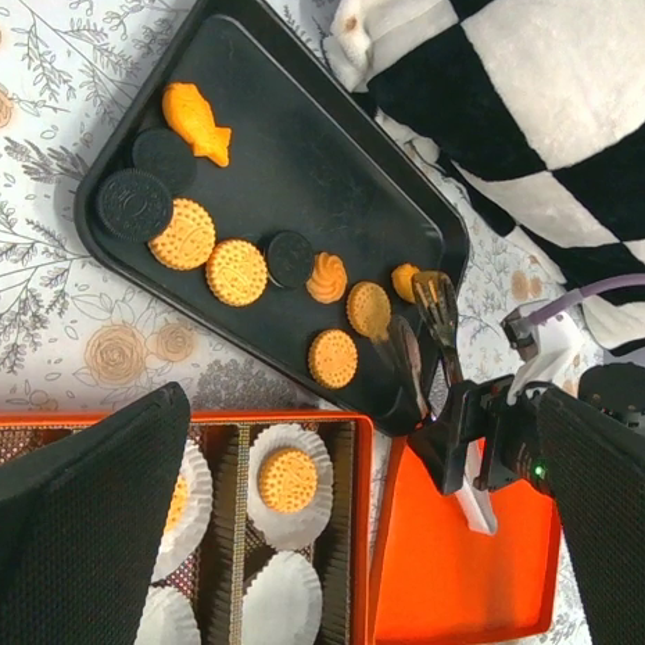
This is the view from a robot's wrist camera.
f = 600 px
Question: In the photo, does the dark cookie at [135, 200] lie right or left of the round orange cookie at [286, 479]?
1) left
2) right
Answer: 1

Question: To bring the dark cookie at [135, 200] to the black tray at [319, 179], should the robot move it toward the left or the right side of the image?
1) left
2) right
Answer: 2

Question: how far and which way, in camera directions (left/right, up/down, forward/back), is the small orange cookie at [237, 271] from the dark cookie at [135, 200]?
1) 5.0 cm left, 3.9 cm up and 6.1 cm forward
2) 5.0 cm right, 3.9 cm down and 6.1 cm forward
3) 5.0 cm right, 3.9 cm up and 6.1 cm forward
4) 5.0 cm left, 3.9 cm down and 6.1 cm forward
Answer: 2

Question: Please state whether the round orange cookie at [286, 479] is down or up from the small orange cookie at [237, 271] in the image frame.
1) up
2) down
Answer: 2

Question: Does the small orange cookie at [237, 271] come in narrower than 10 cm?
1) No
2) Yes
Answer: 2

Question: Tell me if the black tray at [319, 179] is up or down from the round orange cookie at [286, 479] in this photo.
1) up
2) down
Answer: 1

